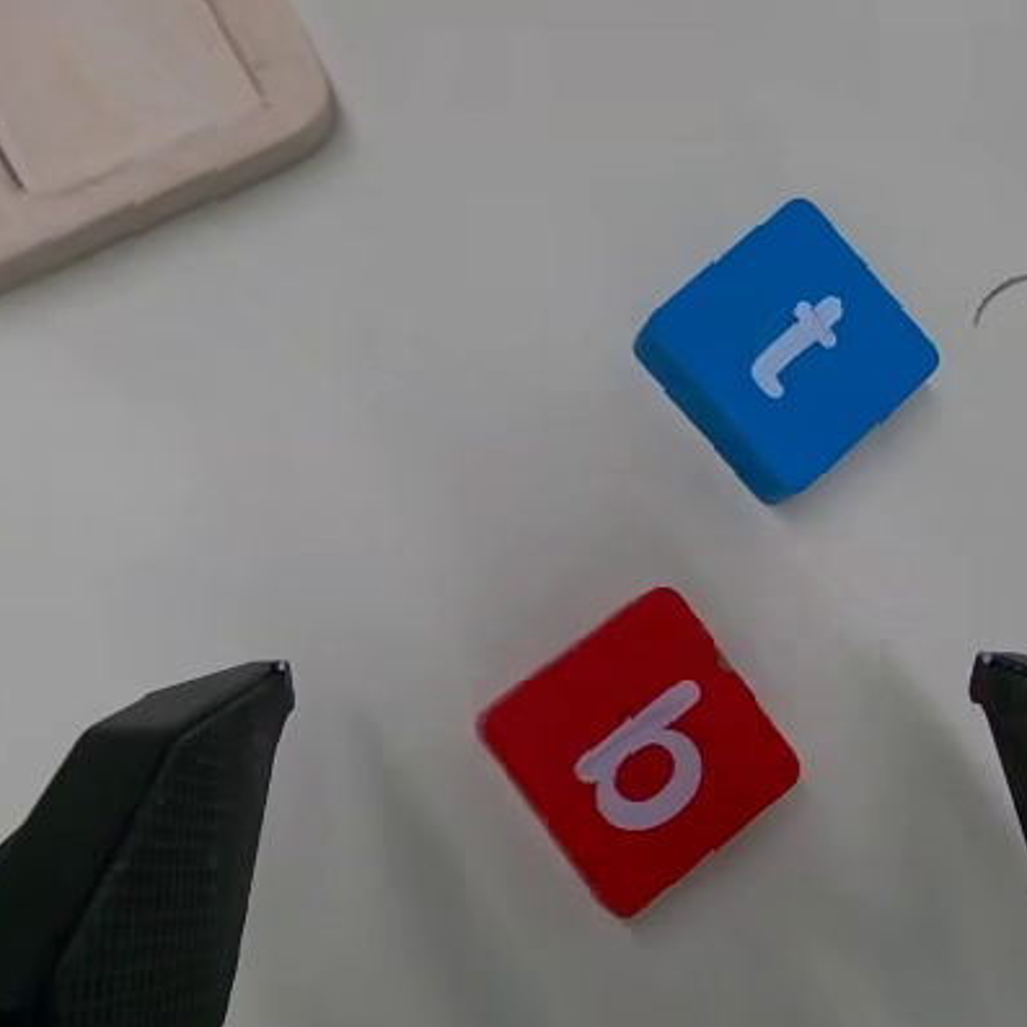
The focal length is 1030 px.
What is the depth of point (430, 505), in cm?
14.3
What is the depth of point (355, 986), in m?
0.135
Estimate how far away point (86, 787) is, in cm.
7.1
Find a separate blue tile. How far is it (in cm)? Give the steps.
Location: (787, 350)
Edges: (698, 429), (874, 275)
Size in pixels = sqrt((874 - 698)^2 + (429 - 275)^2) = 234 px
Real size ≈ 3.3 cm
Distance from the camera = focal length * real size / size in pixels = 1030 * 3.3 / 234 = 14.5 cm
